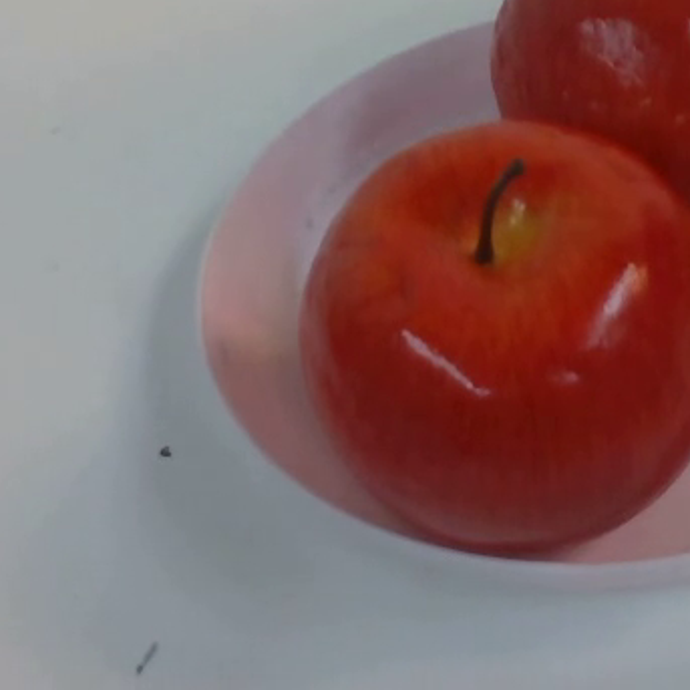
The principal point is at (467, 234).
Query: Using the camera axes x right, y down, z forward, what are the x, y, z coordinates of the apple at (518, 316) in m?
Result: 0.009, 0.014, 0.208
